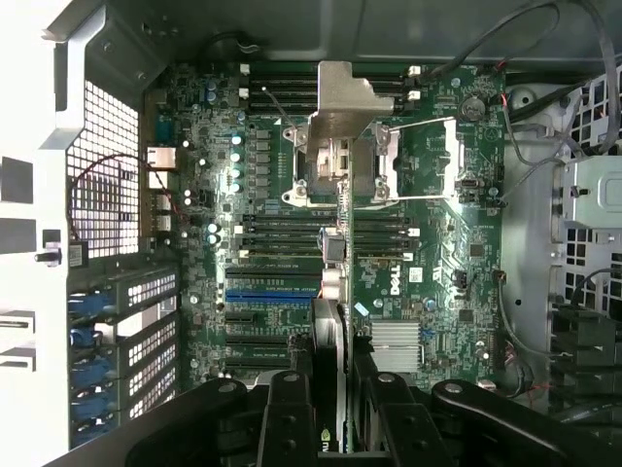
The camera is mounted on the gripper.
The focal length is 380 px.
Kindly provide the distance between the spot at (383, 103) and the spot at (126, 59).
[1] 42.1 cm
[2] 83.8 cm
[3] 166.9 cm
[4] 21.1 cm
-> 4
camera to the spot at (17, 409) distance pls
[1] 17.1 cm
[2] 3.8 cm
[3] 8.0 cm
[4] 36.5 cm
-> 4
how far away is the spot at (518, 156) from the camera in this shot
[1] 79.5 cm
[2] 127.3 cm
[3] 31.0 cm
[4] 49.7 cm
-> 3
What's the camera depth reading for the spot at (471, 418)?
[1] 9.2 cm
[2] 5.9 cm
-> 1
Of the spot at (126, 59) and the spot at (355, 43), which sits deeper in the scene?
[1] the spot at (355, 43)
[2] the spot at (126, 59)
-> 1
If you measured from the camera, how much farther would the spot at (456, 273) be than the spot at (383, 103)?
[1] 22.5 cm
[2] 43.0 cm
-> 1
